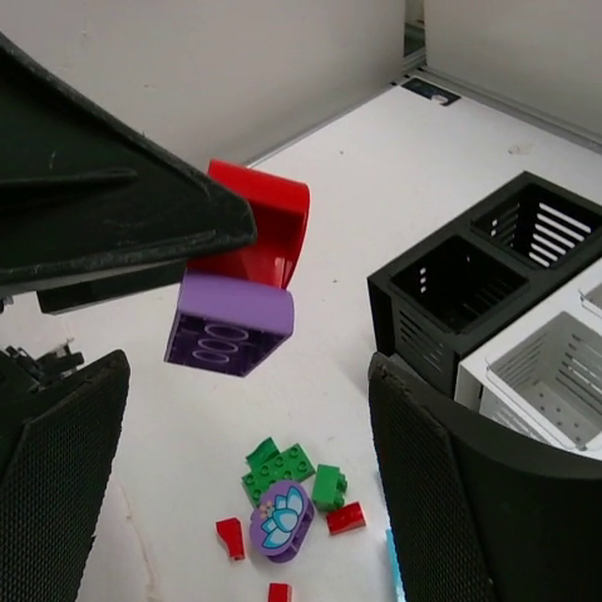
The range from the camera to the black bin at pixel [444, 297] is 48.2cm.
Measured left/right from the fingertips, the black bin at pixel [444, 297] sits 17.9cm to the right.
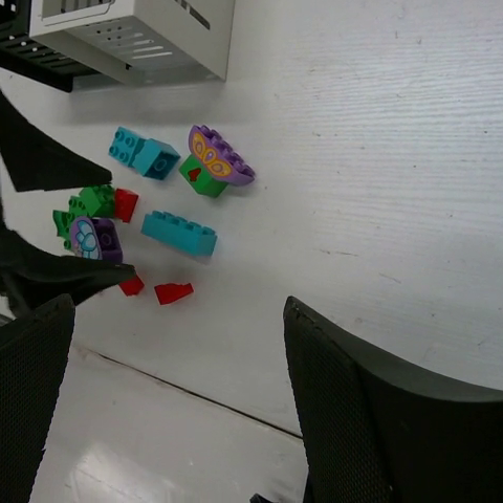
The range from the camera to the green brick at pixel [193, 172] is 35.7cm.
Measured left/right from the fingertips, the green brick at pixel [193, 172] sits 0.3cm to the right.
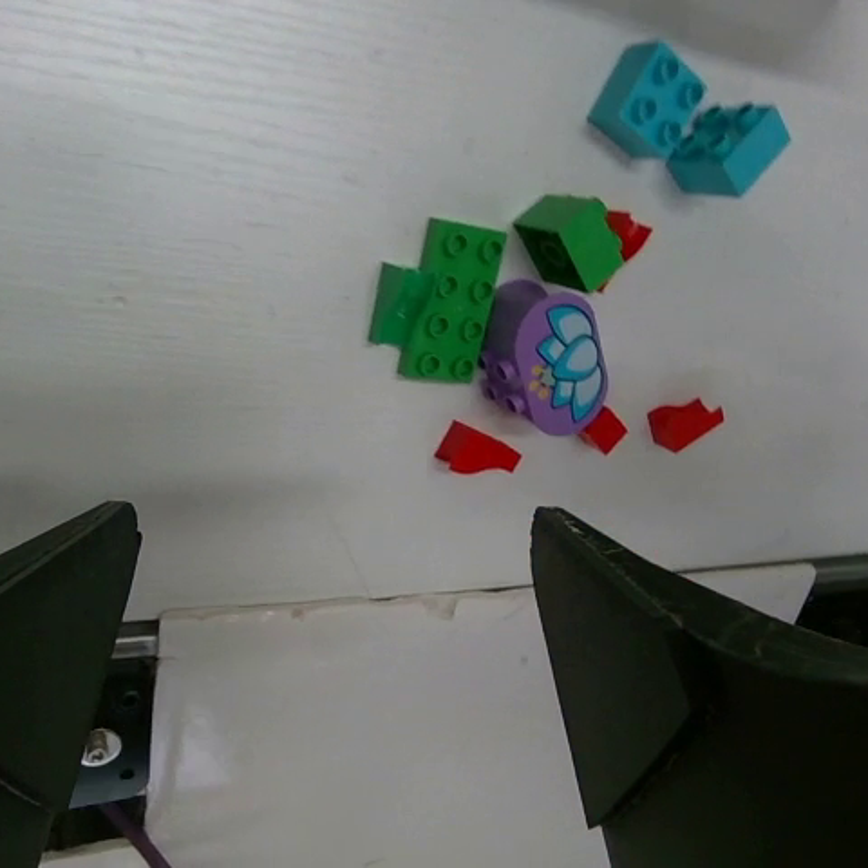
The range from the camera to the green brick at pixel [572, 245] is 26.9cm.
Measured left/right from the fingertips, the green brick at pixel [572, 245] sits 8.7cm to the right.
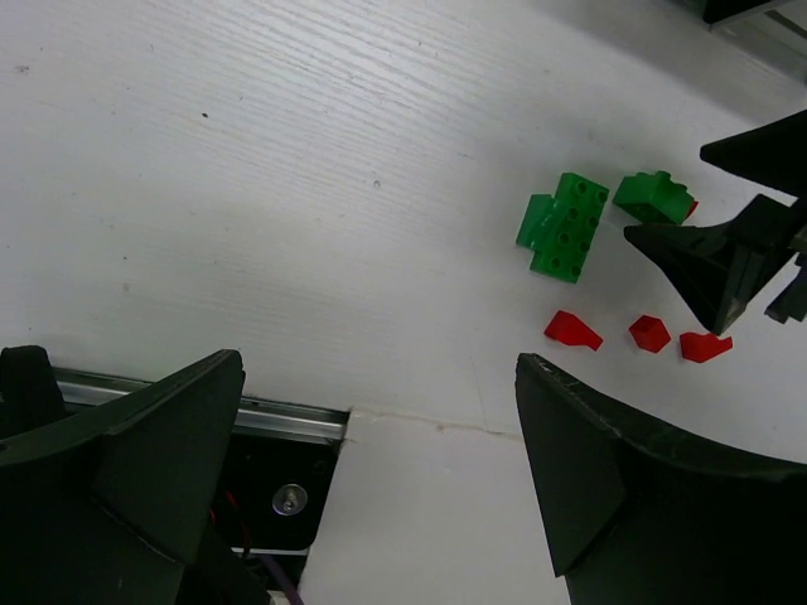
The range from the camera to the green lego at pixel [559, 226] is 30.4cm.
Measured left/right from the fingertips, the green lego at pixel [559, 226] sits 10.6cm to the right.
